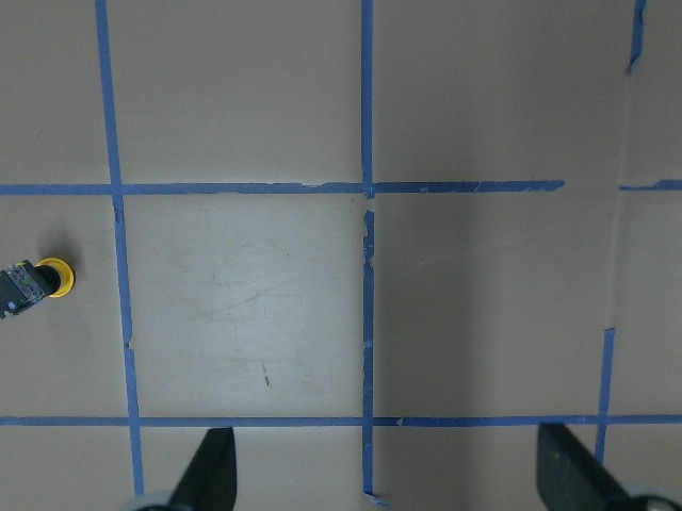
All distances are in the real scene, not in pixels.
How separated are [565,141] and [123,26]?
1.377 feet

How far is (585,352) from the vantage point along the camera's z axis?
49.6cm

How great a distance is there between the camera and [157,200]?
47.3cm

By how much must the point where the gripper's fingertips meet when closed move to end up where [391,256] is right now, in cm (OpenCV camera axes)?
(3.4, -5.9, 32.0)

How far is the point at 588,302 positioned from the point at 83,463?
54.4 cm

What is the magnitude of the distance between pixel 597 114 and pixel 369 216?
231 millimetres

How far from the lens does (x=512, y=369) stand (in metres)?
0.499

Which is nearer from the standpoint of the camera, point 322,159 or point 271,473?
point 322,159

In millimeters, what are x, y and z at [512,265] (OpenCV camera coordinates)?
(164, 8, 482)

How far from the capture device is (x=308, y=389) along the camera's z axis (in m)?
0.504

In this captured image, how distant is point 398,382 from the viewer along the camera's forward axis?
50.2 cm

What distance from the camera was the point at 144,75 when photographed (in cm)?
45.4

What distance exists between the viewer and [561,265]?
0.481 m

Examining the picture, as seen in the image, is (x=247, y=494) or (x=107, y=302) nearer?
(x=107, y=302)

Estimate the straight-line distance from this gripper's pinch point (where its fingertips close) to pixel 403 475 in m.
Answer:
0.401

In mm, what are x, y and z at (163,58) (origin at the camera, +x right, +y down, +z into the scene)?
(-165, -183, 451)

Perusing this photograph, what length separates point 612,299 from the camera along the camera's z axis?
0.487 meters

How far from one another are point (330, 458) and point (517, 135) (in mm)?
372

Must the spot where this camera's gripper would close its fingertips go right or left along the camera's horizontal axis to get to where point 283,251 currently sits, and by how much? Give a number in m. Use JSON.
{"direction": "left", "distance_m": 0.071}

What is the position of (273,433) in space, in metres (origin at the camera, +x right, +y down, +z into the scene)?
(-0.073, 0.183, 0.512)

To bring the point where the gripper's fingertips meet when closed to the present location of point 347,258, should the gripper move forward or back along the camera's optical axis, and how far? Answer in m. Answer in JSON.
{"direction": "forward", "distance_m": 0.321}

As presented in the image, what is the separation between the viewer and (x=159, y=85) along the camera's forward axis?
17.93 inches

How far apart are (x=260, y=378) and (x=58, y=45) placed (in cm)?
36.7

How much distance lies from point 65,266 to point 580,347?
513 millimetres
